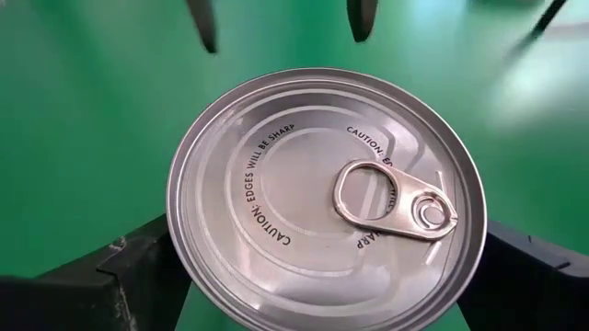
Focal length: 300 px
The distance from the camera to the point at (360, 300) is 69 mm.
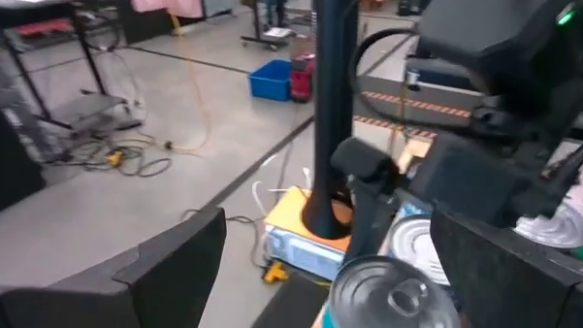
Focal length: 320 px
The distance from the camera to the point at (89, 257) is 1562 mm.
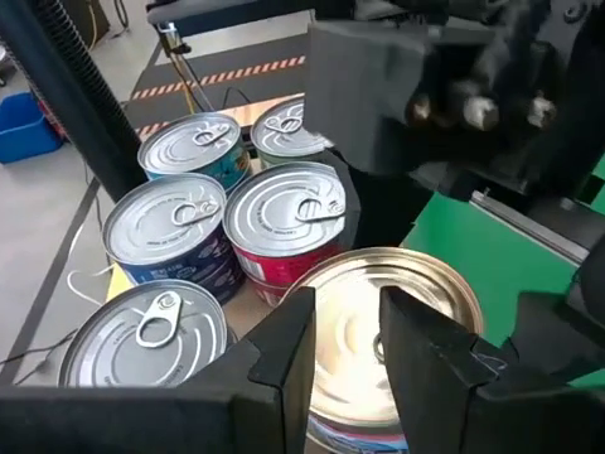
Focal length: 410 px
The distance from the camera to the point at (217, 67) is 2972 mm.
